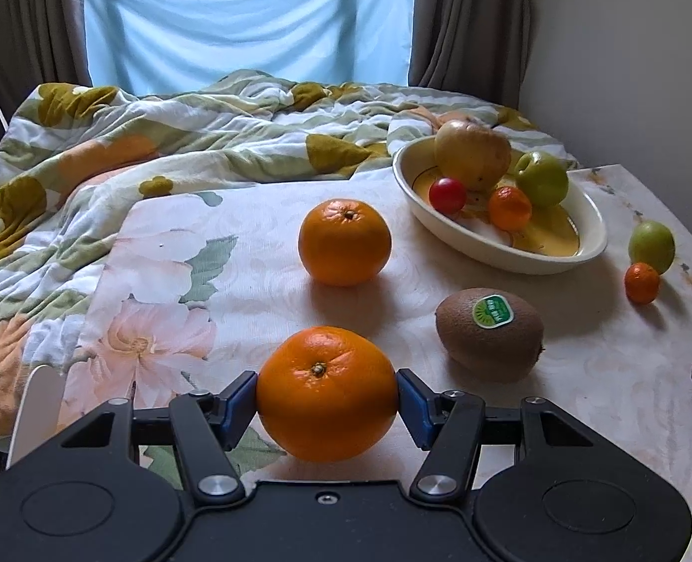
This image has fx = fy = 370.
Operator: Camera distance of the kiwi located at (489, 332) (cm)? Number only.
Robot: 17.4
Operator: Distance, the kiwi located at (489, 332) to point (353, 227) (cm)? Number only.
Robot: 9.6
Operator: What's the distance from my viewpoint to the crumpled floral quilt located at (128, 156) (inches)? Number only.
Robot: 26.6
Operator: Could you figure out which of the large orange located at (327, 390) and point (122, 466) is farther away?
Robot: large orange located at (327, 390)
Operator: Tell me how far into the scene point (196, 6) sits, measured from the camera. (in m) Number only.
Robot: 1.033
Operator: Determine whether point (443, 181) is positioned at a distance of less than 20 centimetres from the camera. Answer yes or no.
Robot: No
